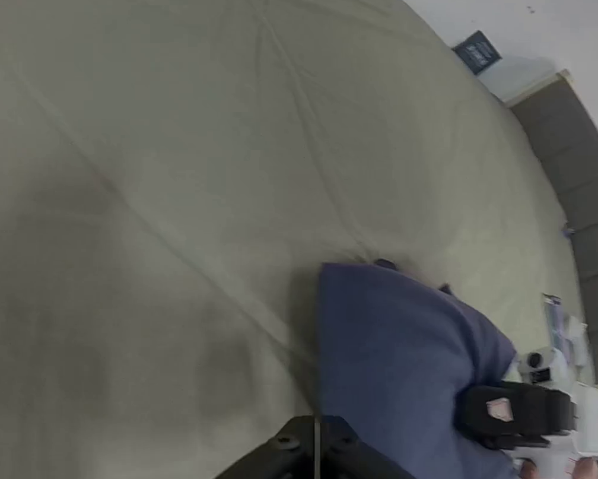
The camera depth at pixel (187, 25) is 21.9 centimeters.
Measured from the camera, pixel (337, 51) is 37.1 centimeters away.
In this image, the depth of pixel (155, 47) is roughly 19.1 centimeters.
By my estimate, pixel (225, 427) is 13.8 centimeters from the camera.
The range from the camera to pixel (387, 18) is 65.4 centimeters.
The depth offset of pixel (290, 282) relative to pixel (89, 123) is 5.1 centimeters.
